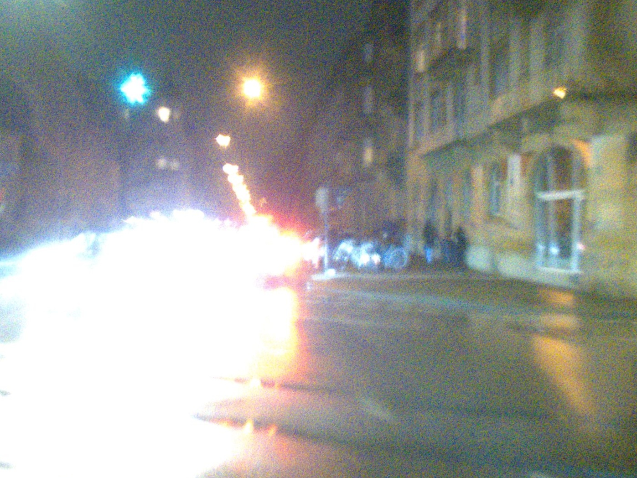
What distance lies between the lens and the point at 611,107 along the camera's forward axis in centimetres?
1810

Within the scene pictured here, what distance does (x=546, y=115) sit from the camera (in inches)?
815

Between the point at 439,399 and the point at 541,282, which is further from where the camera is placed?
the point at 541,282

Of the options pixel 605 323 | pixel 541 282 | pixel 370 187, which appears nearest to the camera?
pixel 605 323

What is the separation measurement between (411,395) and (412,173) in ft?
112

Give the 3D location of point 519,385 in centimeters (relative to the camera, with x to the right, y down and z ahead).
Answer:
(201, 140, 750)

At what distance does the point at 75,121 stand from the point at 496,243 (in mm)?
46553

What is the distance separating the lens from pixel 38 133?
58737mm

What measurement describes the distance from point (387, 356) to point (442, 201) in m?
25.1

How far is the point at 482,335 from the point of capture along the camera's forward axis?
1107 cm

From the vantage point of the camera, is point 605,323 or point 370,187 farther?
point 370,187

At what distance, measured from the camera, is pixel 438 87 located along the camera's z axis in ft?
113

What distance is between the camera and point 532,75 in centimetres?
2298

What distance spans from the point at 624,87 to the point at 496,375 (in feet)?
39.3

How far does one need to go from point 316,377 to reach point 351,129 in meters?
54.1

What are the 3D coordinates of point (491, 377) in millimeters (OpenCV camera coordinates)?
(1816, 1386, 7846)

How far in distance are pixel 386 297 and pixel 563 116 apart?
22.4 ft

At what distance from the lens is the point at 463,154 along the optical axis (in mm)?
28301

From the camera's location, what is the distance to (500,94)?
1047 inches

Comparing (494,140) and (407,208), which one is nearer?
(494,140)

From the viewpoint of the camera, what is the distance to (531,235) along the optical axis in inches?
901

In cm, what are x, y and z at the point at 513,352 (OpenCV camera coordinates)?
(253, 141, 973)

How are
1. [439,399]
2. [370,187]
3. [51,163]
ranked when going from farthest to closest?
[51,163], [370,187], [439,399]
